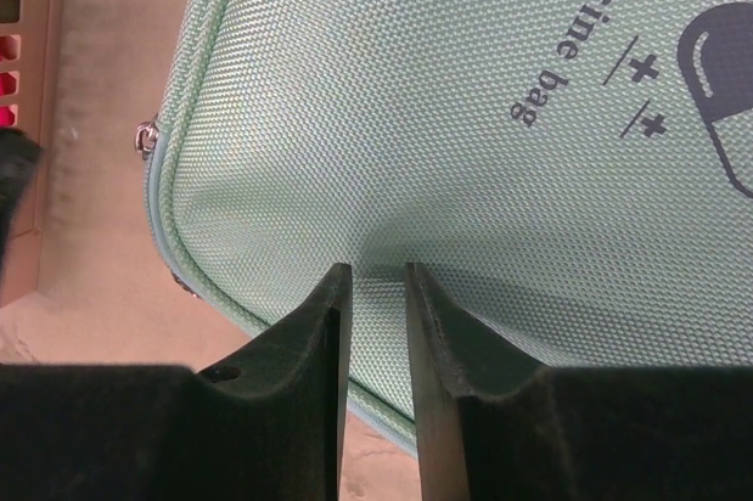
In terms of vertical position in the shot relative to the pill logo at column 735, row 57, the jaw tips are further down.
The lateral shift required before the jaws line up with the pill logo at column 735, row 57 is 6.6 centimeters right.
